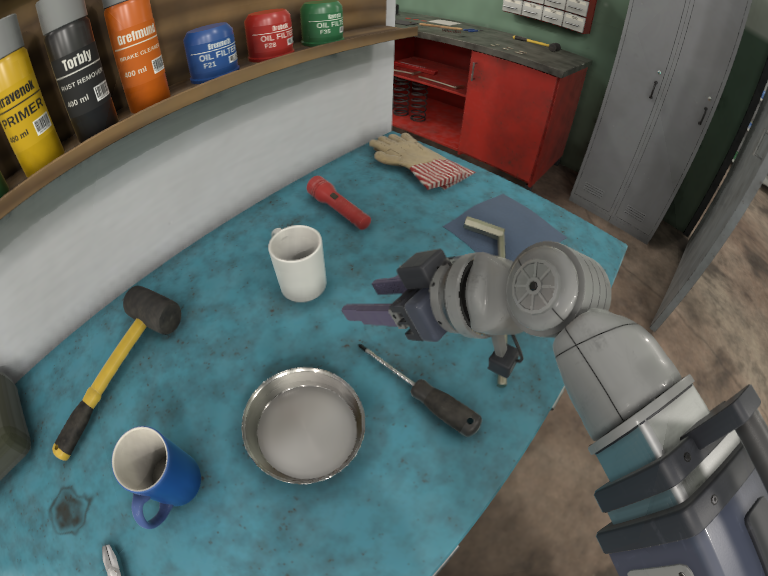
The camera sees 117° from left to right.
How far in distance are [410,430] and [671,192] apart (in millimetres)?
2126

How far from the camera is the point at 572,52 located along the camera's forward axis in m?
1.92

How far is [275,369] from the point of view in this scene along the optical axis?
50.6cm

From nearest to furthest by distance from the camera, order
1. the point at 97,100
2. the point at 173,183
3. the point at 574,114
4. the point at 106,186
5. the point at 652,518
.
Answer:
the point at 652,518 → the point at 97,100 → the point at 106,186 → the point at 173,183 → the point at 574,114

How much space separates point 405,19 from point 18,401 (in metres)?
2.89

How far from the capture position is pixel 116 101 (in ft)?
1.32

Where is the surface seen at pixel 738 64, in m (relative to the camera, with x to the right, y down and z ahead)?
(2.040, -1.286, 1.179)

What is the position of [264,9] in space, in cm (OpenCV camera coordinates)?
(-20.3, -47.4, 49.4)

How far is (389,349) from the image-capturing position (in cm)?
53.2

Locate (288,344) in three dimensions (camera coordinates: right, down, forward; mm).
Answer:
(-140, 83, 534)

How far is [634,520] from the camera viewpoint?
0.466 ft

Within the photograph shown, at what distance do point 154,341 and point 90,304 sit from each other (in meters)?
0.18

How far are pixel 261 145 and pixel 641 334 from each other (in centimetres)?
71.5

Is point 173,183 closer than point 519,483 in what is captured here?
Yes

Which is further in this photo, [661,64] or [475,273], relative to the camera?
[661,64]

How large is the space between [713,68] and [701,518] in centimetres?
212.2

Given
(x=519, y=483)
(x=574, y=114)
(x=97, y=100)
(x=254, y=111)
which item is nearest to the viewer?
(x=97, y=100)

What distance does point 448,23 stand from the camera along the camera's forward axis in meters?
2.17

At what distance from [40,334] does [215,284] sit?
36.1 centimetres

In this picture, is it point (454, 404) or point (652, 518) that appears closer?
point (652, 518)

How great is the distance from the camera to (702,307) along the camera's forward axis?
5.351ft

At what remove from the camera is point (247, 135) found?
64.9 cm

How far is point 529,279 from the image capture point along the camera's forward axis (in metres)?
0.22
